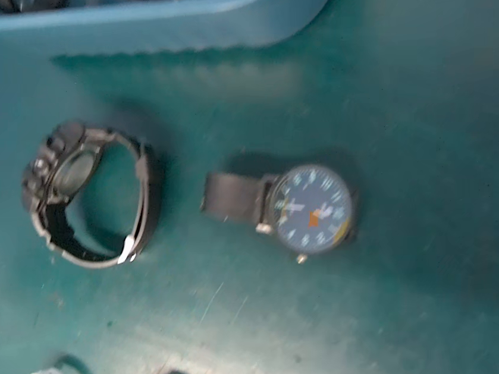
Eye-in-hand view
**Question:** Split the photo with one vertical cut so the blue-dialled watch located at x=310, y=208 and the chunky black watch located at x=93, y=194 land in different parts: is the chunky black watch located at x=93, y=194 in the left or right part?
**Answer:** left

**Question:** If a laser pointer held at the chunky black watch located at x=93, y=194 put its dot on the blue-dialled watch located at x=310, y=208, in which direction across the image was it shining, right or left?
**Answer:** right

